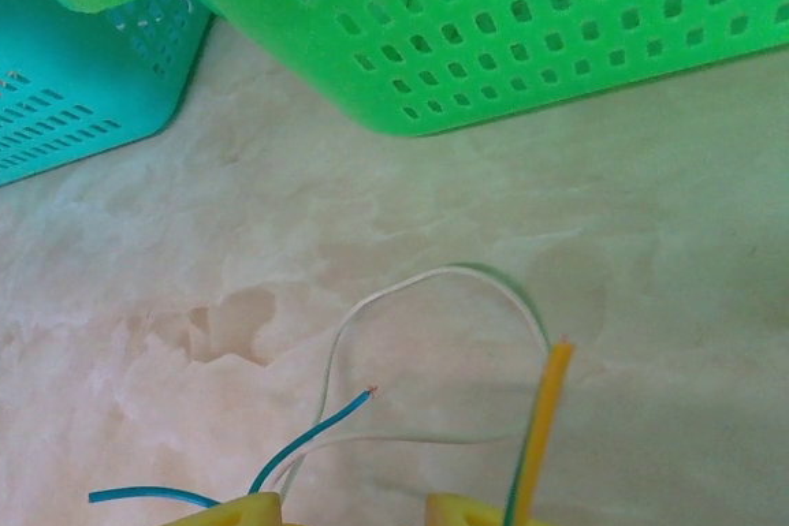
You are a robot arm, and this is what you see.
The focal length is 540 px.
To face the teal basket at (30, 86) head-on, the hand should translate 129 millimeters to the left and 63 millimeters up.
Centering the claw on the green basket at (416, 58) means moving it 15 millimeters to the right and 73 millimeters up.
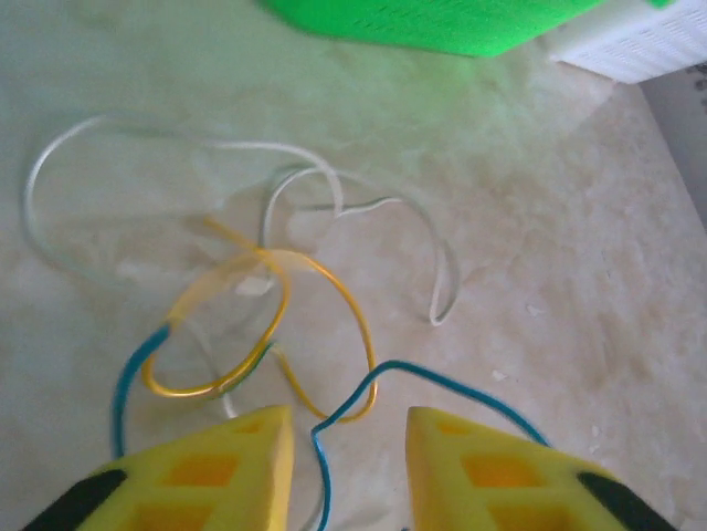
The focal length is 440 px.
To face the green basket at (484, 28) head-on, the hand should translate 68 millimeters to the right and 86 millimeters up.
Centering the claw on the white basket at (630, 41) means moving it 215 millimeters to the right and 84 millimeters up.
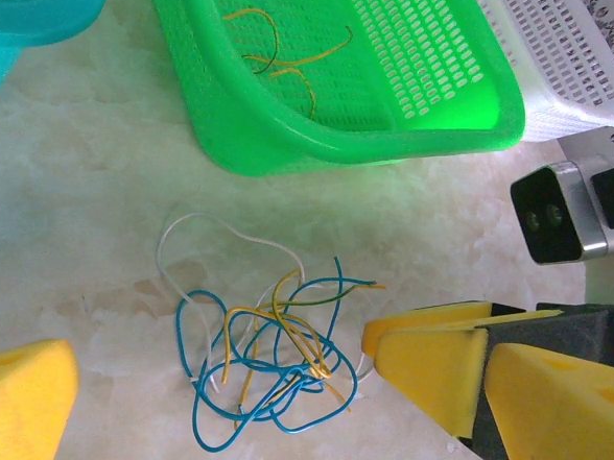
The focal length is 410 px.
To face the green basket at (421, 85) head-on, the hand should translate 121 millimeters to the right and 16 millimeters up.
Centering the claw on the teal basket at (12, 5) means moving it 76 millimeters to the left and 74 millimeters up.
